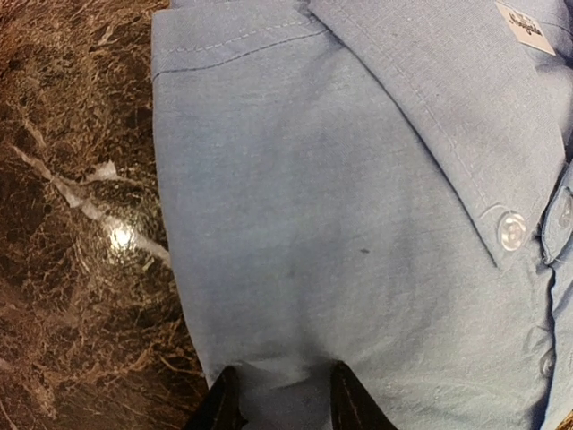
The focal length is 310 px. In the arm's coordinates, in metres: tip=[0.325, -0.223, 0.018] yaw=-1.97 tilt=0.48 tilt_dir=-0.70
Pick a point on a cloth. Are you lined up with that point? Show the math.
Cloth: at (364, 175)
Going straight down, the gripper lands at: (281, 365)
Gap right in the picture ≈ 0.032 m
Gap up in the picture ≈ 0.069 m
Picture right, in the arm's axes = (cos(yaw), sin(yaw)) = (cos(-1.97), sin(-1.97)) = (-0.389, -0.921)
Picture up, in the arm's axes = (-sin(yaw), cos(yaw)) = (0.921, -0.389)
Move = gap right · picture right + gap up · picture up = 0.032 · (-0.389, -0.921) + 0.069 · (0.921, -0.389) = (0.051, -0.056) m
New position = tip + move = (0.325, -0.223) + (0.051, -0.056) = (0.376, -0.279) m
Distance to move = √(0.051² + (-0.056)²) = 0.076 m
Lined up (within 0.02 m)? 0.076 ≥ 0.02, so no
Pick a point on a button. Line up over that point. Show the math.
Button: at (512, 226)
Going straight down, the gripper lands at: (281, 365)
Gap right in the picture ≈ 0.111 m
Gap up in the picture ≈ 0.048 m
Picture right, in the arm's axes = (cos(yaw), sin(yaw)) = (cos(-1.97), sin(-1.97)) = (-0.389, -0.921)
Picture up, in the arm's axes = (-sin(yaw), cos(yaw)) = (0.921, -0.389)
Move = gap right · picture right + gap up · picture up = 0.111 · (-0.389, -0.921) + 0.048 · (0.921, -0.389) = (0.001, -0.121) m
New position = tip + move = (0.325, -0.223) + (0.001, -0.121) = (0.326, -0.344) m
Distance to move = √(0.001² + (-0.121)²) = 0.121 m
Lined up to begin with (within 0.02 m)? 0.121 ≥ 0.02, so no
